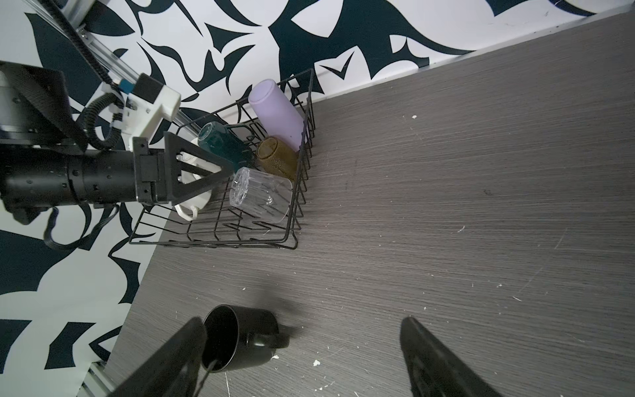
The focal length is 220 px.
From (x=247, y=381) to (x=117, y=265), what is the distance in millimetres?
520

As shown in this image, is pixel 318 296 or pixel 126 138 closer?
pixel 126 138

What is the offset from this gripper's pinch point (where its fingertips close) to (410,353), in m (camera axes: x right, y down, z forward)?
(0.033, 0.001, -0.014)

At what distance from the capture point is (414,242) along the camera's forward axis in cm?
32.6

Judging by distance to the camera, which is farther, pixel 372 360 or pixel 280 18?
pixel 280 18

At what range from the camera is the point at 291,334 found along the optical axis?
364 millimetres

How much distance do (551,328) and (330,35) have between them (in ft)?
1.797

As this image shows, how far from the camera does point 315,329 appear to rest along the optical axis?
348 mm

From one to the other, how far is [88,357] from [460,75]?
103.9 centimetres

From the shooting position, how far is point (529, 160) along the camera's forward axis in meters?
0.296

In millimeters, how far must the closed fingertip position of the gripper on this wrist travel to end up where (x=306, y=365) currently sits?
300

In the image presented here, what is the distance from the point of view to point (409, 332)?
81mm

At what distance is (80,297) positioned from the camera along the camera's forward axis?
564 millimetres

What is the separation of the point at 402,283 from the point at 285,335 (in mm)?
193

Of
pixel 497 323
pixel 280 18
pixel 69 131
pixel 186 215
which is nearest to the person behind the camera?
pixel 69 131

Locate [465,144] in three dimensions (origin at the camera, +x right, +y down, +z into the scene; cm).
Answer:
(25.0, -8.2, 34.7)

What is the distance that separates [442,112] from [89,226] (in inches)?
33.75

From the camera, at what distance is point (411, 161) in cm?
38.0

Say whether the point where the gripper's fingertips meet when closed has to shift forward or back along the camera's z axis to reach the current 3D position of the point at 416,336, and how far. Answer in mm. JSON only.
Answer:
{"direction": "back", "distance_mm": 18}

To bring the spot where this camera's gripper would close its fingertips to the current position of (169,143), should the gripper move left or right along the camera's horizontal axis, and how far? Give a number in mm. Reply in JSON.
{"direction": "left", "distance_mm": 147}

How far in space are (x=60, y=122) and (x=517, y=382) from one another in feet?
1.672

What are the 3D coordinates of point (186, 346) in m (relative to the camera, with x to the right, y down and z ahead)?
(-0.039, 0.045, 0.074)

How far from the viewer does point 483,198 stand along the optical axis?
30.5 cm

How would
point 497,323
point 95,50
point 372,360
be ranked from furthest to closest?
point 95,50, point 372,360, point 497,323

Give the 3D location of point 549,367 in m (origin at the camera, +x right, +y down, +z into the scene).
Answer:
(0.242, 0.154, 0.220)

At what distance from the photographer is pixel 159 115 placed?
0.921 feet

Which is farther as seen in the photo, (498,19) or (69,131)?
(498,19)
